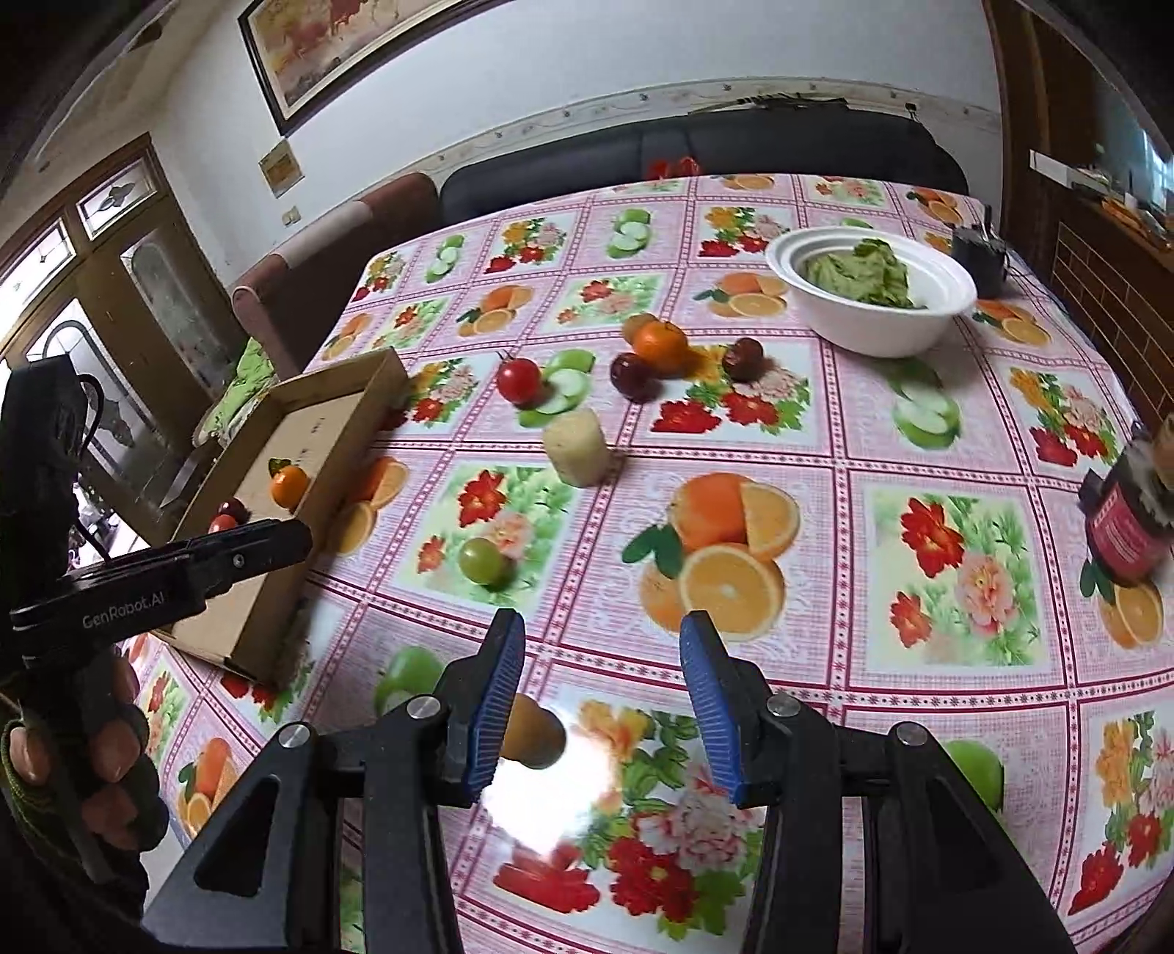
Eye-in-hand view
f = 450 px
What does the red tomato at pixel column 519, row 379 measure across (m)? The red tomato at pixel column 519, row 379: about 0.031 metres.
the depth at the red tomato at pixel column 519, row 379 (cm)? The depth is 29.5 centimetres.
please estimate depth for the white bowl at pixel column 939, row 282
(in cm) 22.0 centimetres from the camera.
